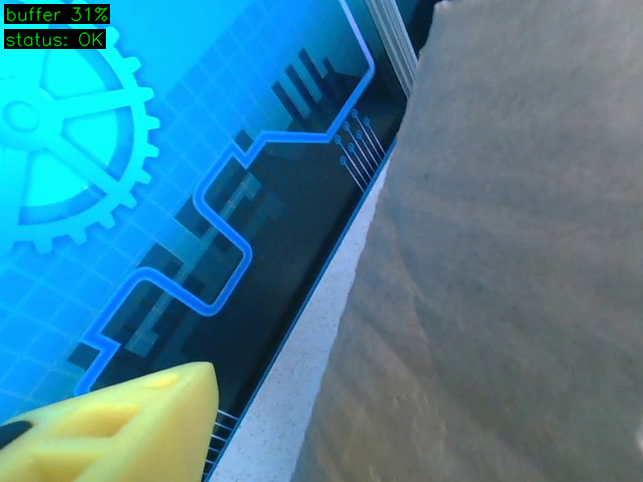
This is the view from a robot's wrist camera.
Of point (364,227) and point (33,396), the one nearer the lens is point (33,396).
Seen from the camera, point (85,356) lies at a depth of 47.5 centimeters.
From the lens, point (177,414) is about 7.2 centimeters away.
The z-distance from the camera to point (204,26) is 53.4 centimeters.
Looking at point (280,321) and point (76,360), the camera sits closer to point (76,360).
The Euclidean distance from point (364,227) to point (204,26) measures 43.0 centimeters.
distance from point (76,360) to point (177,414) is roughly 49.2 centimeters
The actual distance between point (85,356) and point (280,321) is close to 31.7 centimeters.
